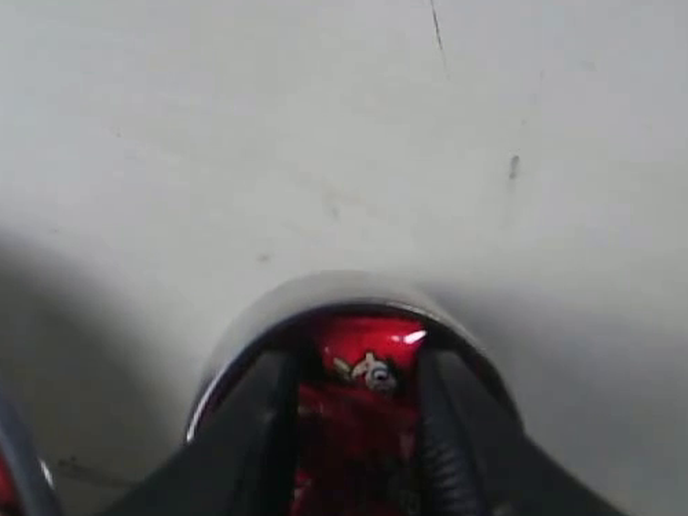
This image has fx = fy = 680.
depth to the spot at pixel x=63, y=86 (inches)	7.9
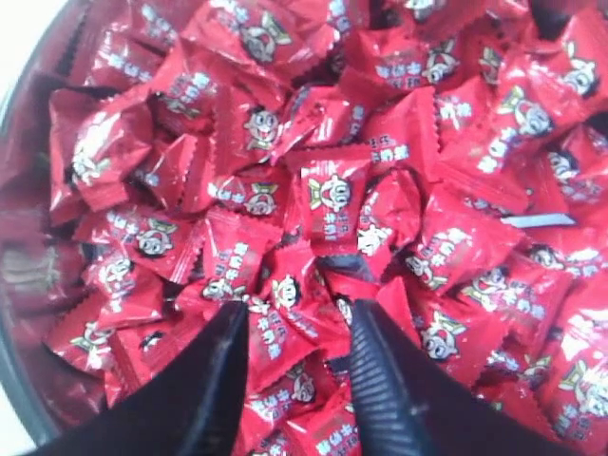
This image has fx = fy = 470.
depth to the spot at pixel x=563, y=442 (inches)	5.8
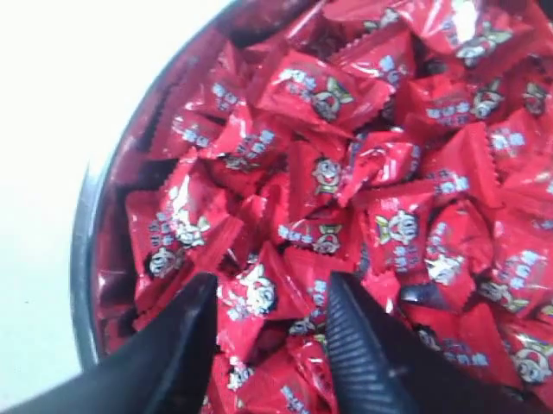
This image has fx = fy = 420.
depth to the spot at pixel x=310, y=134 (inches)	5.8
